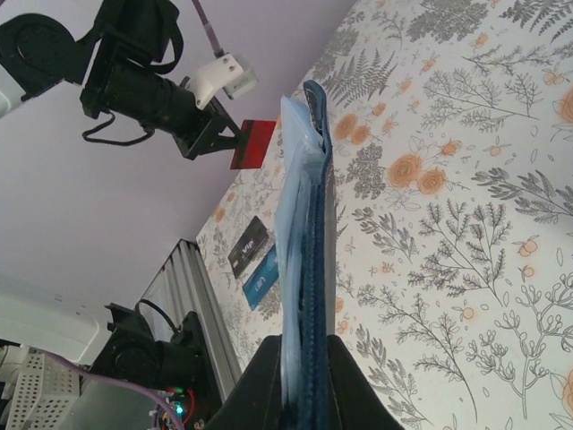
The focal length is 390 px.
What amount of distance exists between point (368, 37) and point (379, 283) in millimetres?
397

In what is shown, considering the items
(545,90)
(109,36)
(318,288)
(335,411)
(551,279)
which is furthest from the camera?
(109,36)

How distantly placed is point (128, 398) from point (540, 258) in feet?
2.237

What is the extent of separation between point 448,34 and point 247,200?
0.385m

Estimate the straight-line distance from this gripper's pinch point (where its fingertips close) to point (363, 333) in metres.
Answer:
0.295

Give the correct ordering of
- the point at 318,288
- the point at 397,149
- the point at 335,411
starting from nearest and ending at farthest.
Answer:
the point at 335,411 → the point at 318,288 → the point at 397,149

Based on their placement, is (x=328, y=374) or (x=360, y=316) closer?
(x=328, y=374)

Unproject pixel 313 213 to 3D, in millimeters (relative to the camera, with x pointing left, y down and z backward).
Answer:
(-7, 0, -97)

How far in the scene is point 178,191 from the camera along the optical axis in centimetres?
75.4

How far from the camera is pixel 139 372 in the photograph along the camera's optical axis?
475 millimetres

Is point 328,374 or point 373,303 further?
point 373,303

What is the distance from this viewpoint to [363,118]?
509 millimetres

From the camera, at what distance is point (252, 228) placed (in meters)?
0.611

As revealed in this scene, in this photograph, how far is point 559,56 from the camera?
0.330m

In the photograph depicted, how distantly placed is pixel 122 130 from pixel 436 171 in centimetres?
52.6

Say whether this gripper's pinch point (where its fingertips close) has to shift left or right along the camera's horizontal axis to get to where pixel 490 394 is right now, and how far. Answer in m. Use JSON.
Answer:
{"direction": "right", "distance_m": 0.140}

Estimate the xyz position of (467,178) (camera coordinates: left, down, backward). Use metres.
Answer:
(-0.169, -0.034, -0.352)

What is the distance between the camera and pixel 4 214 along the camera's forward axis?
664 mm

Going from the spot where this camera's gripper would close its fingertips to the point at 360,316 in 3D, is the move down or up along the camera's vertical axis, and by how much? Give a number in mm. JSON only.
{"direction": "down", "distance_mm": 67}

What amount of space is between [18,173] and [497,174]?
69.9 centimetres

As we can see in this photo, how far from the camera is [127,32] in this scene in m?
0.391

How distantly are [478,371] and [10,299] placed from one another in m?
0.451

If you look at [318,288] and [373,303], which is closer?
[318,288]

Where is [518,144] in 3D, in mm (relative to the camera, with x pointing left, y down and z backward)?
(-203, -61, -326)

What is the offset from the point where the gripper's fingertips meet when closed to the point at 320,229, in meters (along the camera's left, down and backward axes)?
(-0.003, -0.031, -0.001)

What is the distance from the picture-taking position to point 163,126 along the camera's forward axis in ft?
1.481

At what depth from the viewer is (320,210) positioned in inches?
3.89
